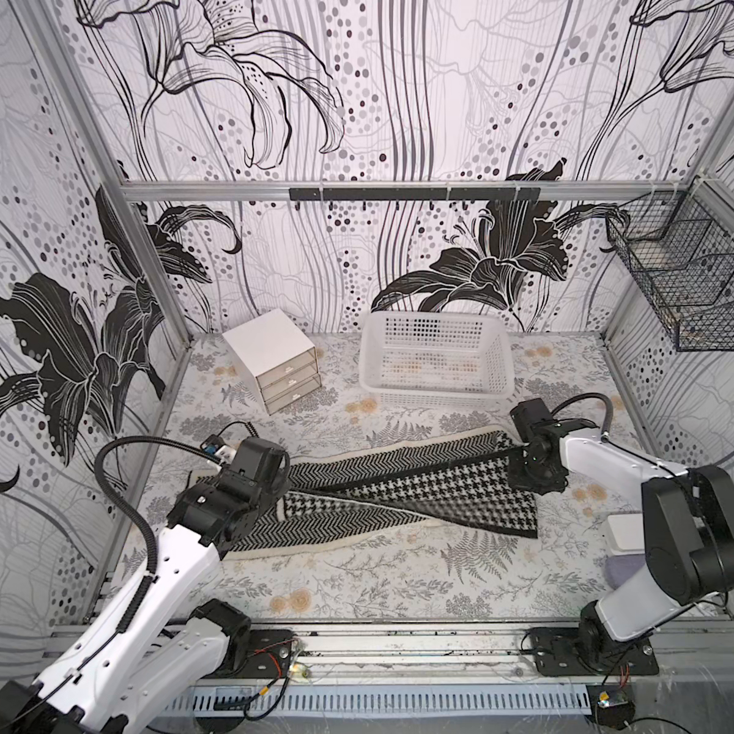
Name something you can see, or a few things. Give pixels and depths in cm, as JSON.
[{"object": "small white drawer cabinet", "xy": [282, 364], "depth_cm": 99.7}, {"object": "white slotted cable duct", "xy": [547, 698], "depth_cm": 71.3}, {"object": "white plastic perforated basket", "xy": [410, 359], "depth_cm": 116.8}]
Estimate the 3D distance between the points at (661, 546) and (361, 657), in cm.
53.0
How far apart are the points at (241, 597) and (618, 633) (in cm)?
61.5
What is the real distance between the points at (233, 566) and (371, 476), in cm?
31.9
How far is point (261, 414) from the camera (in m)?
1.072
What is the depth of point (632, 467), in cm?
54.3
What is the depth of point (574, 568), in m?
0.841
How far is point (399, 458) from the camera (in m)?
0.985
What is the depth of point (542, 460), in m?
0.717
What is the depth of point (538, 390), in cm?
111.4
